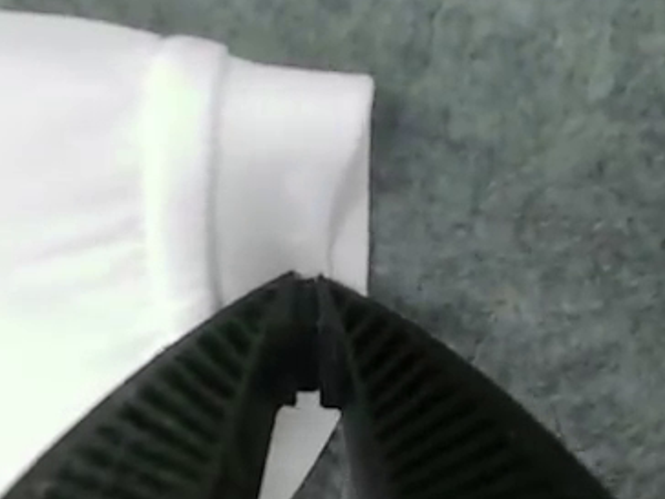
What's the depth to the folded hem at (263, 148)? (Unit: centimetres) The folded hem at (263, 148) lies at roughly 11.0 centimetres from the camera.
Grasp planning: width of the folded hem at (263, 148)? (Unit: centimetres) Measured across, the folded hem at (263, 148) comes to 2.1 centimetres.
